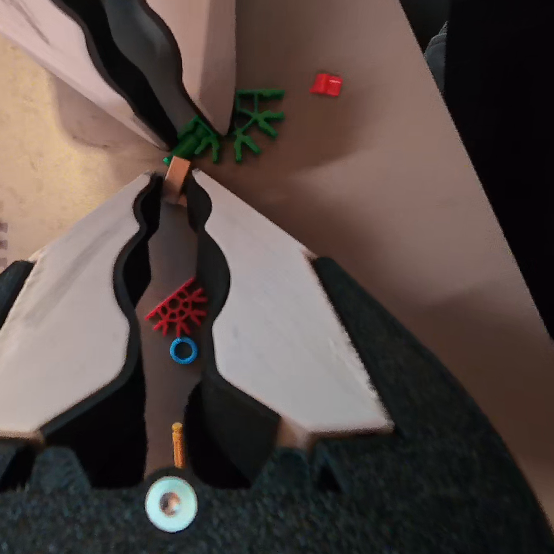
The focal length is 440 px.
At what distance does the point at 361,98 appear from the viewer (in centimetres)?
15.1

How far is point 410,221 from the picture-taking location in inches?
6.30

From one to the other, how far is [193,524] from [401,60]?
0.149 meters

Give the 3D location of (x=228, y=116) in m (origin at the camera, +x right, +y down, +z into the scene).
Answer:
(-0.016, -0.051, 0.132)

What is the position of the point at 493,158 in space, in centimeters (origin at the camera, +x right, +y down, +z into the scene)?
(8.3, -5.0, 19.7)

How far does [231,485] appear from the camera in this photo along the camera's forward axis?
165mm

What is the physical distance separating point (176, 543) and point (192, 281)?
0.103 metres

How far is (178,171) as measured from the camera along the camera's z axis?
14.0 centimetres

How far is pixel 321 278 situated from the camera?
0.095 meters

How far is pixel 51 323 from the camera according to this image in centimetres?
7.4

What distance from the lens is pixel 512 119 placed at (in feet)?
0.615

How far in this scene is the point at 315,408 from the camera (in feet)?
0.235

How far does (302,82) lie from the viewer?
0.148 meters

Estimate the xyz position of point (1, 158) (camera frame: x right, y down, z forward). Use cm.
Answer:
(-9.9, -4.2, 13.6)
